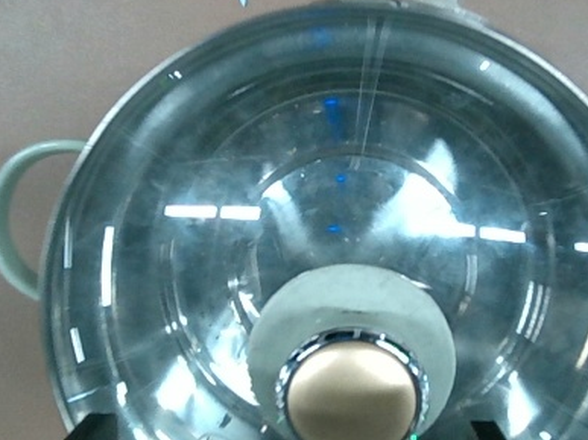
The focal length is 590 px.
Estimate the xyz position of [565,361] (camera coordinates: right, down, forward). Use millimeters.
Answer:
(114, 59, 238)

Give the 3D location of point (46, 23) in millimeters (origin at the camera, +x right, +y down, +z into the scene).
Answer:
(-144, -115, 352)

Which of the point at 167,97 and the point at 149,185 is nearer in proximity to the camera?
the point at 167,97

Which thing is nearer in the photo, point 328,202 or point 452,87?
point 452,87

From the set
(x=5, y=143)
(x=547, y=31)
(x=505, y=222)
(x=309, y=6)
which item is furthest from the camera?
(x=5, y=143)

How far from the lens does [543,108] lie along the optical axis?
22.0cm

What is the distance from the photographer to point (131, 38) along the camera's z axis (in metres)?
0.35

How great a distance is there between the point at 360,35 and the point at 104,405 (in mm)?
179

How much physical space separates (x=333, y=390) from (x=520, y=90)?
0.437 feet

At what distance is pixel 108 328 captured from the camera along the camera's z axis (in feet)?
0.81

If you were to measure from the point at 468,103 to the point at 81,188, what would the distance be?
154 millimetres

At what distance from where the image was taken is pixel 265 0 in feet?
1.11

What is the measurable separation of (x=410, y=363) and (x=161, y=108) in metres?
0.13

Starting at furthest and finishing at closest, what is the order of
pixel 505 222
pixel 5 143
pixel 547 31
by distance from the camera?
pixel 5 143, pixel 547 31, pixel 505 222

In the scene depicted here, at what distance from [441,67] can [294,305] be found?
0.11 meters

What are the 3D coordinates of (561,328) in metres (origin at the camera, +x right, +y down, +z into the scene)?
(0.113, 0.046, 0.240)

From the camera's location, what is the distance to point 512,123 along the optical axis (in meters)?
0.23

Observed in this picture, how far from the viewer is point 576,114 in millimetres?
215

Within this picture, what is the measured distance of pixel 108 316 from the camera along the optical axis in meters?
0.25

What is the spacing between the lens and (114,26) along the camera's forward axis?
0.35 m

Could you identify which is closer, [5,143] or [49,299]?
[49,299]

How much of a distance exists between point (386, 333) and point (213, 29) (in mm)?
232

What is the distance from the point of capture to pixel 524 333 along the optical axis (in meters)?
0.25
